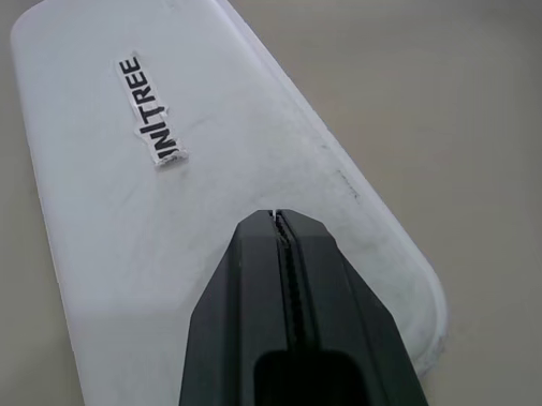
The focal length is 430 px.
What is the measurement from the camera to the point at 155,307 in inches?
4.03

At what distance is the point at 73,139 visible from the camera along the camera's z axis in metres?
0.133

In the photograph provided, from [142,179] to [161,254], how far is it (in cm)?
2.4

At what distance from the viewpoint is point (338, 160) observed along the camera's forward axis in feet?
0.358

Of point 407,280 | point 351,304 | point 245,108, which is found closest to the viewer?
point 351,304

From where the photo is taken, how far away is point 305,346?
6.0 centimetres

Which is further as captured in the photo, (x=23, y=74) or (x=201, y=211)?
(x=23, y=74)

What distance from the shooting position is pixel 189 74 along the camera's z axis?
132 mm

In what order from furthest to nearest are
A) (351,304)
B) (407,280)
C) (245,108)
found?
(245,108) > (407,280) > (351,304)

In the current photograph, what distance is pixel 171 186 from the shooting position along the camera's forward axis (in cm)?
11.6

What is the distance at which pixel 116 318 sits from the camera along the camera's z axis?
10.4 cm

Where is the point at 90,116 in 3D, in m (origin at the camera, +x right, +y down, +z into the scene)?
(-0.059, -0.029, 0.135)

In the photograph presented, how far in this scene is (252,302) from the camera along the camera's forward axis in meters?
0.064

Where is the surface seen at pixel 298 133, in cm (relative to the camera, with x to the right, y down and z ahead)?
(0.7, -1.9, 11.5)

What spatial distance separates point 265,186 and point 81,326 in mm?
59

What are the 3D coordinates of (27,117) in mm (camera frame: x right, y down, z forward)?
(-87, -31, 145)

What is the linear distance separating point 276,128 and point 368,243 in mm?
41

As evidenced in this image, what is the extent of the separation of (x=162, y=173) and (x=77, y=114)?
4.5 centimetres

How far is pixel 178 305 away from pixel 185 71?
74 mm

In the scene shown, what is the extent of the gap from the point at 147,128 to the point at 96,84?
0.032 metres

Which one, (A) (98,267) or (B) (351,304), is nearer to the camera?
(B) (351,304)

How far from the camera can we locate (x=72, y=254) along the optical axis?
0.116 m

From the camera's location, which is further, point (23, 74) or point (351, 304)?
point (23, 74)
